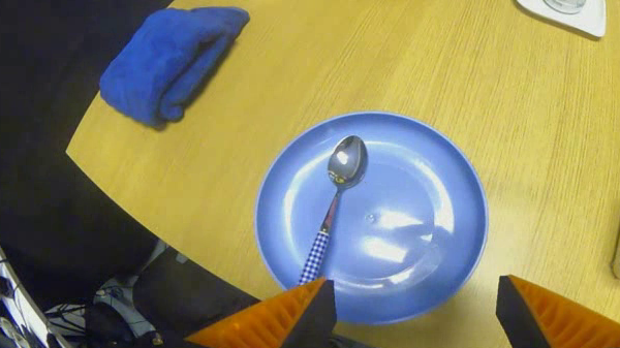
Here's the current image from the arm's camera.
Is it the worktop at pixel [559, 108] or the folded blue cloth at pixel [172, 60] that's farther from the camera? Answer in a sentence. Looking at the worktop at pixel [559, 108] and the folded blue cloth at pixel [172, 60], the one further back is the folded blue cloth.
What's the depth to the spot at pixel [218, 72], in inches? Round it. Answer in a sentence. The camera's distance to the spot at pixel [218, 72] comes out to 17 inches.
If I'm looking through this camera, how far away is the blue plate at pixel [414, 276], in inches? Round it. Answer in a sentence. The camera sees the blue plate at pixel [414, 276] at a depth of 10 inches.
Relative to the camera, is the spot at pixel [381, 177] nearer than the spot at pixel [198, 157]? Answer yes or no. yes
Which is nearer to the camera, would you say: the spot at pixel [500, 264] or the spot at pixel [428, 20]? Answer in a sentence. Weighing the spot at pixel [500, 264] against the spot at pixel [428, 20] for camera distance, the nearer is the spot at pixel [500, 264].
